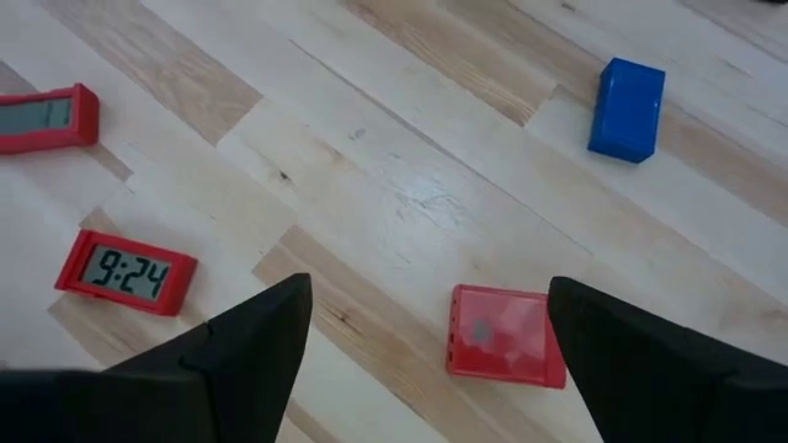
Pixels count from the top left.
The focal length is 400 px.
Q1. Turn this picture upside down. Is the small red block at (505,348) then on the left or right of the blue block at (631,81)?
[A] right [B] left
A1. [A] right

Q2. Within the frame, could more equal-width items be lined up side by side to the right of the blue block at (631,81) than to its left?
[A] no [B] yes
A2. [A] no

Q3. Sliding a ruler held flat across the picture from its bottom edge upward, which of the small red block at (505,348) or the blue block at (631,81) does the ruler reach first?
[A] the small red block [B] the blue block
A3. [A] the small red block

